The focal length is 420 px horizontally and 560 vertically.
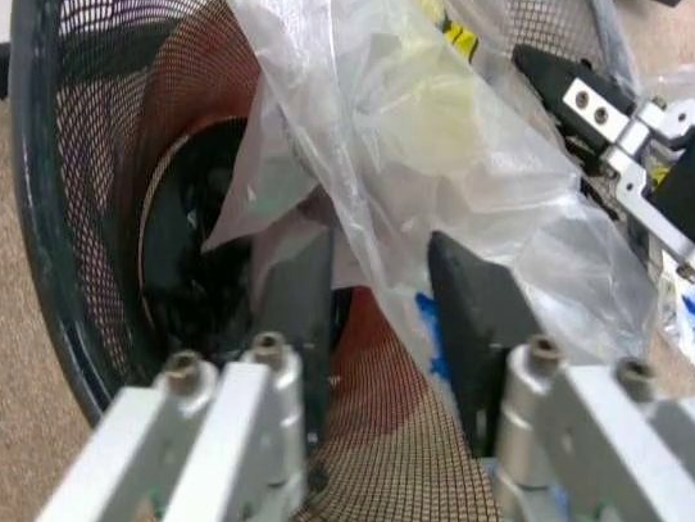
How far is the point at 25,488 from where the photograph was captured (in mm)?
351

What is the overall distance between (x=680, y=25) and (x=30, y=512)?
5.200 feet

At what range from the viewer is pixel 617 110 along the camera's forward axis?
0.595ft

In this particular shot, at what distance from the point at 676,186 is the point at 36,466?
469 mm

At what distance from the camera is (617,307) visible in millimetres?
153

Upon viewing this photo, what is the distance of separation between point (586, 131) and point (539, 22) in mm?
49

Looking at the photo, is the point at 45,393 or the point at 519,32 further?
the point at 45,393

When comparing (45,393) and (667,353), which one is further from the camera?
(667,353)

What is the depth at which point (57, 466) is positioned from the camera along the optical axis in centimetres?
36.3

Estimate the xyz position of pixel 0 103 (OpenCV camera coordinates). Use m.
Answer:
(-0.367, -0.125, 0.436)

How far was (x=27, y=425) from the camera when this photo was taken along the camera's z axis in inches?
14.34

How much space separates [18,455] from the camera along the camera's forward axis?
13.99 inches

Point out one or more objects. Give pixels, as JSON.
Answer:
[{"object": "mesh bin", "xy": [80, 208]}, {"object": "garbage bag", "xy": [453, 145]}]

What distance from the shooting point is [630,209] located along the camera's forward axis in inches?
6.61

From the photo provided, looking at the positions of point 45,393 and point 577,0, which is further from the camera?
point 45,393

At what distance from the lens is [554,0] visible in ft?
0.640

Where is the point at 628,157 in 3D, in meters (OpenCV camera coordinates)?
(0.117, -0.032, 0.172)

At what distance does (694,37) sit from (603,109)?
53.94 inches
